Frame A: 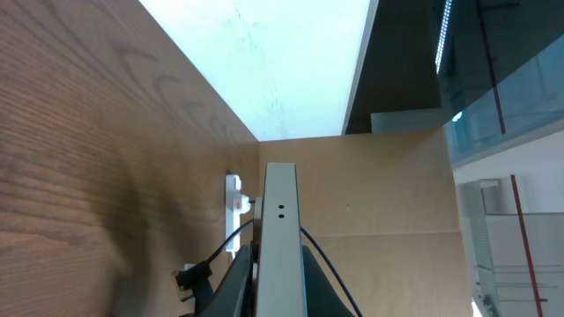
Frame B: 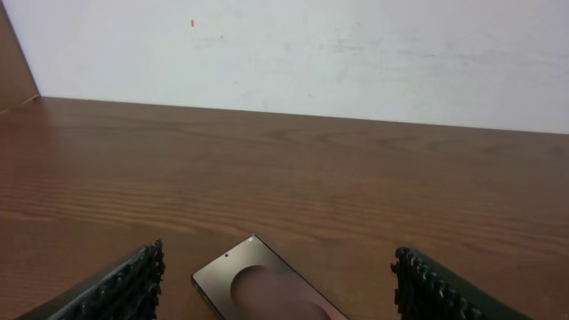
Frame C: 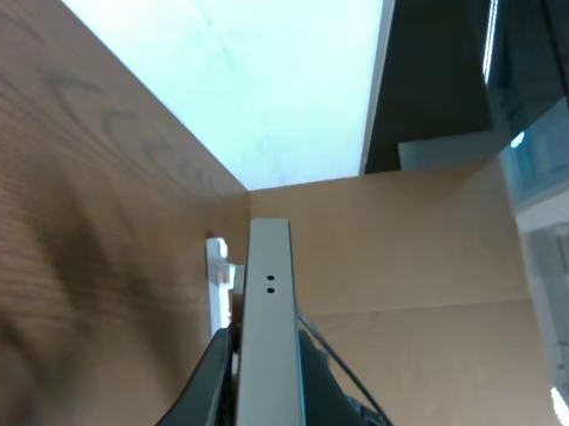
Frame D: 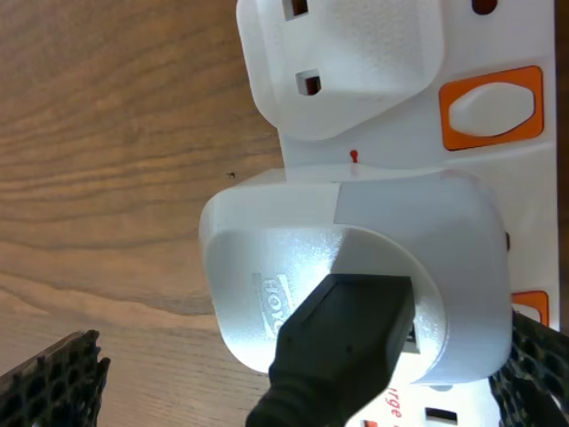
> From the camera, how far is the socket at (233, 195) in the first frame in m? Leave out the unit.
0.780
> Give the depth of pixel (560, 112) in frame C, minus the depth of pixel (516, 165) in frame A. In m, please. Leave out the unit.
0.508
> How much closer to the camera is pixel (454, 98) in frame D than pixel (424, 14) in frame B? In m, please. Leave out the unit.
0.425
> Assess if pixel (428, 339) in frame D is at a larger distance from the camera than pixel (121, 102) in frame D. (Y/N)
N
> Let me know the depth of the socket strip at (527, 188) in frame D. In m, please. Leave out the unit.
0.089
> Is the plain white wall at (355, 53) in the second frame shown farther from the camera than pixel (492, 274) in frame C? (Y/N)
N
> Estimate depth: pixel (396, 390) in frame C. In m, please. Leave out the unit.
1.065
